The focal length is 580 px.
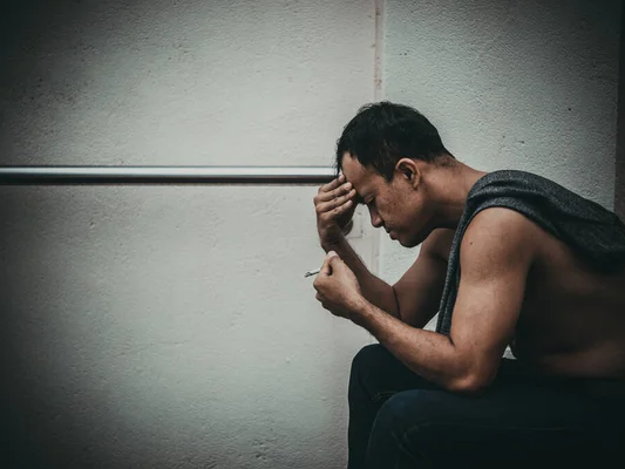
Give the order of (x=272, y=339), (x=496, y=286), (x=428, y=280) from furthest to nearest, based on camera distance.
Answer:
1. (x=272, y=339)
2. (x=428, y=280)
3. (x=496, y=286)

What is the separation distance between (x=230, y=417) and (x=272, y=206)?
75 cm

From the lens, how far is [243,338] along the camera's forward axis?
1979mm

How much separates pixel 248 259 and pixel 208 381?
45 cm

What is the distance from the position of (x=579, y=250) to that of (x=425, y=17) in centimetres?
95

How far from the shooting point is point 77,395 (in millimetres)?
2020

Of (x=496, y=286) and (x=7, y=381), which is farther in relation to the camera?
(x=7, y=381)

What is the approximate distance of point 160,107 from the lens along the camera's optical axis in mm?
1916

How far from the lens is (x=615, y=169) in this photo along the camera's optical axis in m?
1.87

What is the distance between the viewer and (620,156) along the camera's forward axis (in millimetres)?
1997

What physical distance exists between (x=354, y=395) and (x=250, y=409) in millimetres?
622

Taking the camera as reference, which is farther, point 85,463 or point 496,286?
point 85,463

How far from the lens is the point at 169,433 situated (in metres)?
2.04

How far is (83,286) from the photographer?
197cm

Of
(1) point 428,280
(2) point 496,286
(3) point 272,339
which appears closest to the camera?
(2) point 496,286

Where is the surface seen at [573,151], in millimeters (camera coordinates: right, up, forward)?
(826, 261, 1833)

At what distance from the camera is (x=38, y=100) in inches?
75.9

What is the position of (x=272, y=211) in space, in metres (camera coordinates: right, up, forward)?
(-0.13, 0.08, 1.94)

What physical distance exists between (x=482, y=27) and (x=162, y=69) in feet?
3.38

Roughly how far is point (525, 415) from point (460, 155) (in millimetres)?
926

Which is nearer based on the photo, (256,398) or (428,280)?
(428,280)

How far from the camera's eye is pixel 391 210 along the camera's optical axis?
143cm

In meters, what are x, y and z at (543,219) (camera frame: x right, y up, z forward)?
(0.46, 0.03, 1.17)
